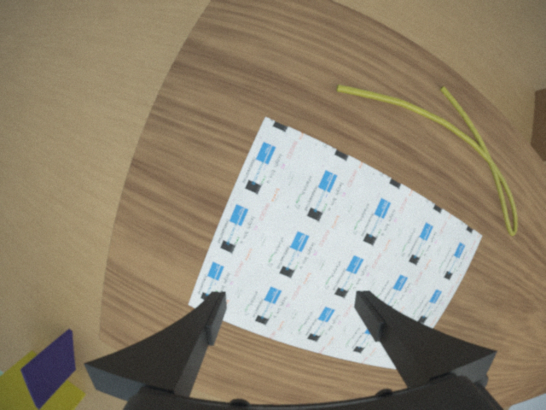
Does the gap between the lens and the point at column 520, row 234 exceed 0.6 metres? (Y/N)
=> N
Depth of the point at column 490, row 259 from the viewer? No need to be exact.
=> Roughly 0.24 metres
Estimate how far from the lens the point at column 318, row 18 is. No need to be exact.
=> Roughly 0.20 metres
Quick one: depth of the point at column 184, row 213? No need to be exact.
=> Roughly 0.23 metres
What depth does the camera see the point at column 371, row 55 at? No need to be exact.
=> Roughly 0.21 metres
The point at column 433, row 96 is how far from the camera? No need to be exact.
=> Roughly 0.21 metres
